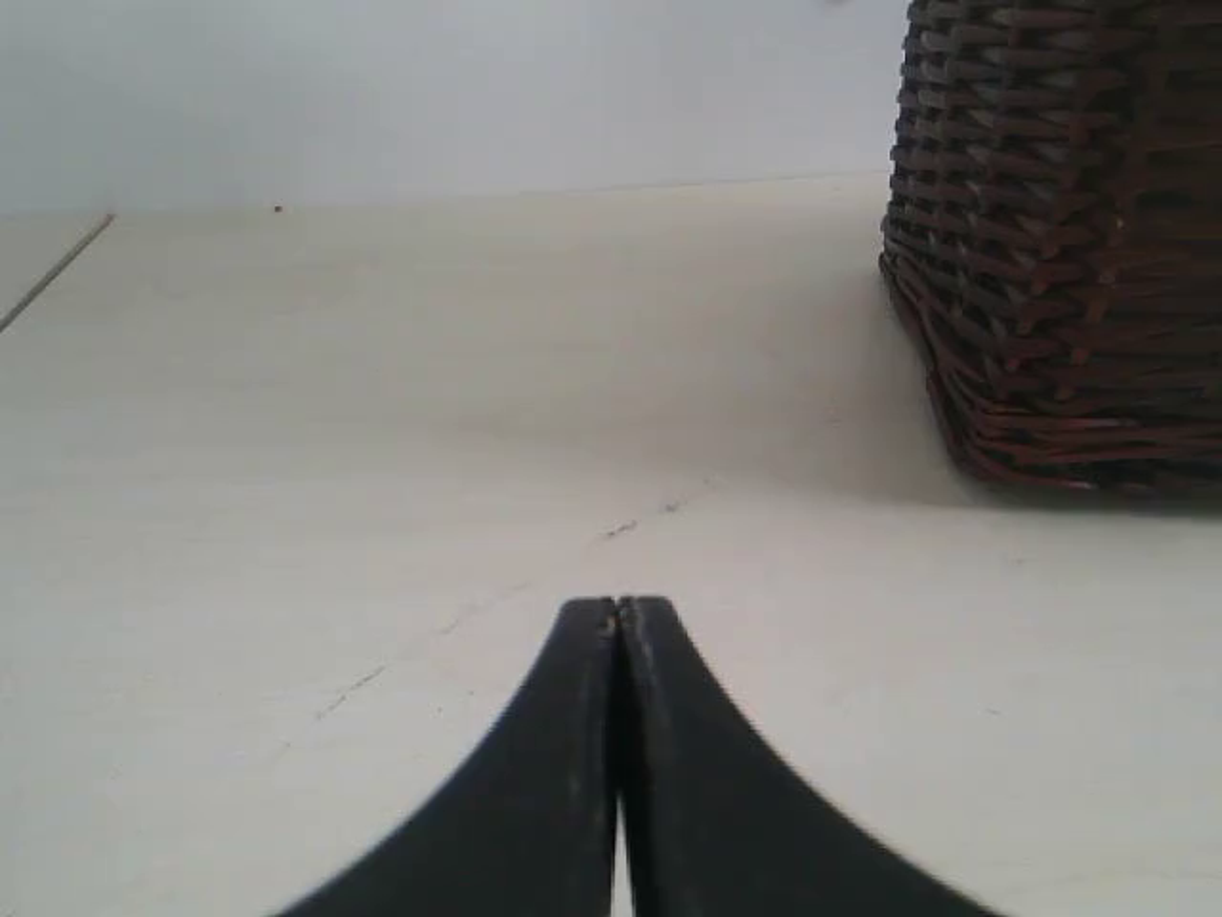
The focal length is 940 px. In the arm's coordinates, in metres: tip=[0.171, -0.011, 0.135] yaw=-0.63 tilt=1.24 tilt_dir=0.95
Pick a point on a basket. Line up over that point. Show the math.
Basket: pixel (1054, 220)
Going straight down, the gripper lands: below the picture
Gap right in the picture ≈ 0.153 m
Gap up in the picture ≈ 0.227 m
Picture right, in the arm's axes = (cos(yaw), sin(yaw)) = (cos(-0.63), sin(-0.63)) = (0.808, -0.589)
Picture up, in the arm's axes = (-sin(yaw), cos(yaw)) = (0.589, 0.808)
Move = gap right × picture right + gap up × picture up = 0.153 × (0.808, -0.589) + 0.227 × (0.589, 0.808) = (0.257, 0.093) m
Target = tip + move = (0.171, -0.011) + (0.257, 0.093) = (0.428, 0.082) m
Distance to move = √(0.257² + 0.093²) = 0.273 m
Lined up before moving (within 0.02 m)? 0.273 ≥ 0.02, so no
